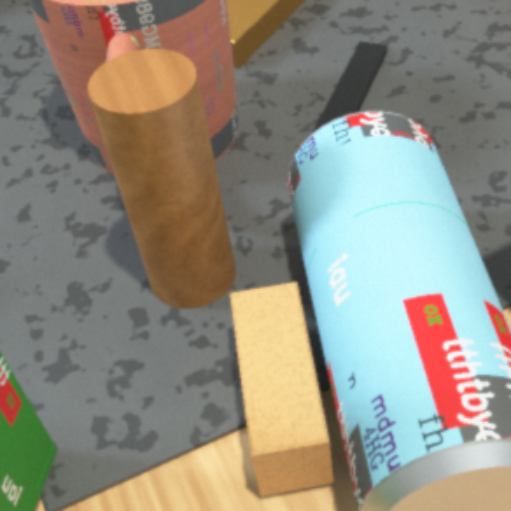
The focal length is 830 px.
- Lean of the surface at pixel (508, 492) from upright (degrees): 0 deg
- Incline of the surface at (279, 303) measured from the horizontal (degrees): 0 deg
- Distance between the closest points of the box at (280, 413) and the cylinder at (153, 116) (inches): 0.8 in
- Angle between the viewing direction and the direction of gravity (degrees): 44 deg
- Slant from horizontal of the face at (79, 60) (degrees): 88 deg
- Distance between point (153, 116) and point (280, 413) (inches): 3.5 in
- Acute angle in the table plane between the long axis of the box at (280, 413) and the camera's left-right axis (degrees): 83 deg
